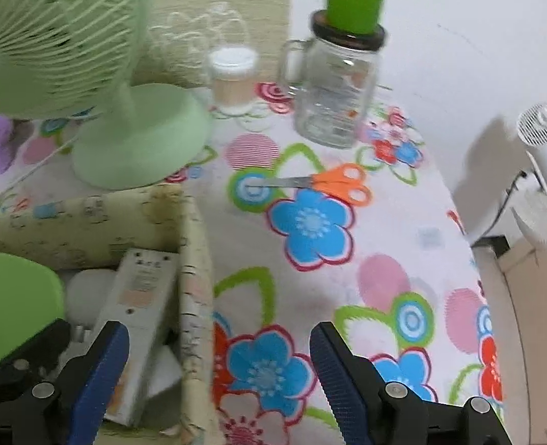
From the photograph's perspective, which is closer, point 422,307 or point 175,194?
point 175,194

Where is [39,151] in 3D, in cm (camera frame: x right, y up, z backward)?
(-31.0, 10.5, -33.0)

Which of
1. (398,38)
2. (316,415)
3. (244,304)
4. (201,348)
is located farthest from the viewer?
(398,38)

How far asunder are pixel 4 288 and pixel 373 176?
34.6 cm

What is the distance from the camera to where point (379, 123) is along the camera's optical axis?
381mm

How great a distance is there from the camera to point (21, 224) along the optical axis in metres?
0.170

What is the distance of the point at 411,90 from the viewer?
1.516ft

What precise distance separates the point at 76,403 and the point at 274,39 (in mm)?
423

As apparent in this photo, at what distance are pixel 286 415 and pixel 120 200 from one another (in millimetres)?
194

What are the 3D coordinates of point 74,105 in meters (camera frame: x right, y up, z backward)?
(-0.147, 0.094, -0.193)

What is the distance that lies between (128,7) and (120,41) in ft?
0.081

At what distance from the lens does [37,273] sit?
13.9 centimetres

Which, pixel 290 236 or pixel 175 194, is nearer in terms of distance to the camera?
pixel 175 194

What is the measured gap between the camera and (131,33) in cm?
15.1

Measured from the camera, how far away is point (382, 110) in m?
0.397

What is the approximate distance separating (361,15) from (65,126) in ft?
1.285

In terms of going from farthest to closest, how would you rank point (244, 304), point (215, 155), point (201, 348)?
point (215, 155), point (244, 304), point (201, 348)

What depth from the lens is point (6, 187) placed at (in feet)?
0.974

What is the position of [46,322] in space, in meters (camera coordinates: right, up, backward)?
(-0.119, -0.053, -0.129)

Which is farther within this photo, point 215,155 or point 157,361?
point 215,155

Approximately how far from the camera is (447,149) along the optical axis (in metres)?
0.595

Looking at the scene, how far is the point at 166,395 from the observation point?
0.175m

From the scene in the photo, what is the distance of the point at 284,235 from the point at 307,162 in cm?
9.3
